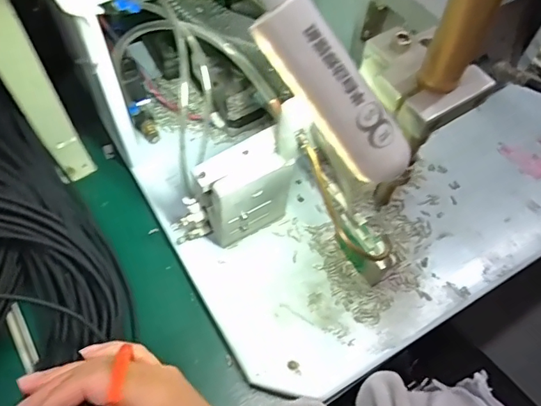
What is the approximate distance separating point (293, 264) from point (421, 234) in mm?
109

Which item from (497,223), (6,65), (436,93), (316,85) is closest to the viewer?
(316,85)

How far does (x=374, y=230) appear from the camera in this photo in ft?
1.328

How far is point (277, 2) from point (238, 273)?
0.833 feet

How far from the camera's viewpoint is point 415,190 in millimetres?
428

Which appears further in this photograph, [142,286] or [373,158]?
[142,286]

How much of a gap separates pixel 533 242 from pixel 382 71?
263 millimetres

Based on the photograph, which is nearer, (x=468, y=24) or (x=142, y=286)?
(x=468, y=24)

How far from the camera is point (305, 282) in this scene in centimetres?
38.3

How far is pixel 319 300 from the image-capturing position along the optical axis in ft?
1.232

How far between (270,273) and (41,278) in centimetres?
17.9

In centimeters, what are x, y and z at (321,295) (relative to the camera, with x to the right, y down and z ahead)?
(3.9, 7.1, 37.6)

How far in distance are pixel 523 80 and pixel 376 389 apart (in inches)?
11.65

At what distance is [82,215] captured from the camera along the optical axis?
0.389 meters

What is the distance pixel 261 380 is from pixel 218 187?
0.465 feet

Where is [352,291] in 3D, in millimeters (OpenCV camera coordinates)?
(62, 68, 379)

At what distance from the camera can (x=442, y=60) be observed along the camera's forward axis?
0.657ft

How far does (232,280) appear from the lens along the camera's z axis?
15.01 inches

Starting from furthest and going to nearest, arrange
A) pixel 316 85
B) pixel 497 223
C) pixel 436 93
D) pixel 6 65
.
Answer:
pixel 497 223 > pixel 6 65 > pixel 436 93 > pixel 316 85

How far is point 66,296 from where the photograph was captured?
0.358 meters

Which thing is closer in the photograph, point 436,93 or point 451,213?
point 436,93

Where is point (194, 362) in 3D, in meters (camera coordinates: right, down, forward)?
(-0.058, 0.121, 0.364)

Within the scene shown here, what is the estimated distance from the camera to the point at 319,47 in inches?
6.76
